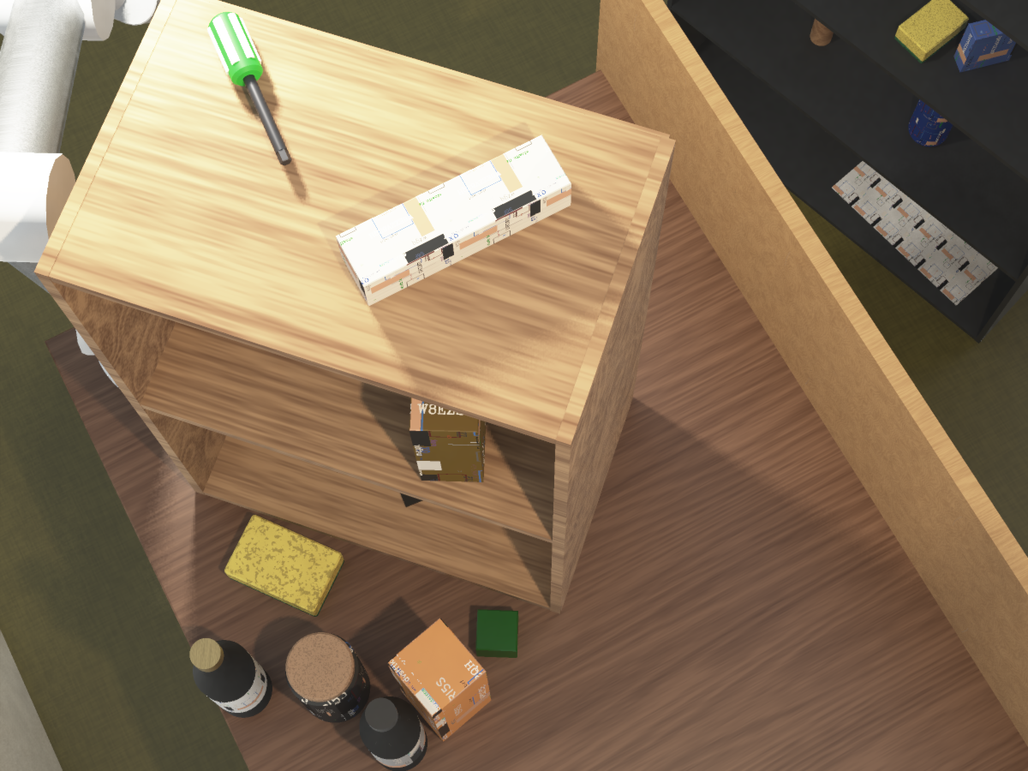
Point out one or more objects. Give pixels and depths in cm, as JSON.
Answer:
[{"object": "bottle", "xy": [230, 677], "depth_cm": 166.7}, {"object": "box", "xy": [441, 679], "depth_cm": 163.5}]

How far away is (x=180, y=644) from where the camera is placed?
268.7cm

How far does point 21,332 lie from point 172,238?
1664mm

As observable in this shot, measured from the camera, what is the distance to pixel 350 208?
130.9cm

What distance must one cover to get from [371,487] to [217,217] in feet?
2.09

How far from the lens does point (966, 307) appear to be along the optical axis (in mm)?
2845

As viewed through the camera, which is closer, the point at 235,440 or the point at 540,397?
the point at 540,397

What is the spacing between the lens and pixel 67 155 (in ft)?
9.75

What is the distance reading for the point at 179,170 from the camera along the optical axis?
132.2 centimetres

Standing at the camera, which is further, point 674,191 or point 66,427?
point 66,427

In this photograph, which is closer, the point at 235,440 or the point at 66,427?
the point at 235,440

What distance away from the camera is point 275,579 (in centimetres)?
183.7

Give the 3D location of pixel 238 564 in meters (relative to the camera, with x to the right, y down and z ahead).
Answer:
(-0.303, 0.196, 1.844)

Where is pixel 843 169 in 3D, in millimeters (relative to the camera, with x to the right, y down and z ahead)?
(576, -378, 2932)

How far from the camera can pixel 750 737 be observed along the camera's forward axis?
1807 mm

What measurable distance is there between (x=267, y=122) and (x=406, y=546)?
0.68 metres

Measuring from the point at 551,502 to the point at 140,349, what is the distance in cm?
40.5

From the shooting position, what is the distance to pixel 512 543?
186.7 centimetres
